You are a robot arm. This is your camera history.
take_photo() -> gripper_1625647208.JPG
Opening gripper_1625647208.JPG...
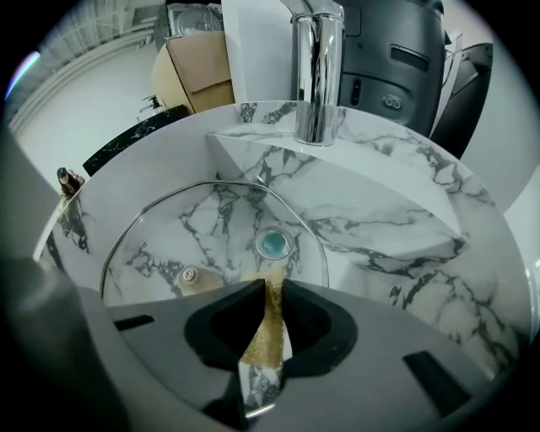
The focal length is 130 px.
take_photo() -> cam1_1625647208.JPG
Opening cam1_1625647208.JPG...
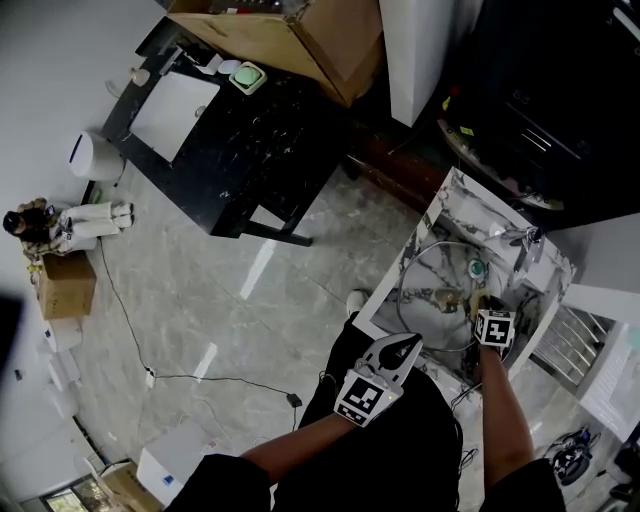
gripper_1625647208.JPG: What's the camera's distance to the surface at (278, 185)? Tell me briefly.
Approximately 168 millimeters.
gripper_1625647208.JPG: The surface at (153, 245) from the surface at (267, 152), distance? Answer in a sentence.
I'd say 267 millimeters.
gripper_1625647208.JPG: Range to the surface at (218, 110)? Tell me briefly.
Somewhere near 196 millimeters.
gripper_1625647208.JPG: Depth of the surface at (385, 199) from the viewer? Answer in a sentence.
The camera is 85 millimeters from the surface at (385, 199).
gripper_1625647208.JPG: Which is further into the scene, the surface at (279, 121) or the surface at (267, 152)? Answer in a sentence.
I think the surface at (279, 121).
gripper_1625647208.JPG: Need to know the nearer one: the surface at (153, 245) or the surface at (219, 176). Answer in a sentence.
The nearer one is the surface at (153, 245).
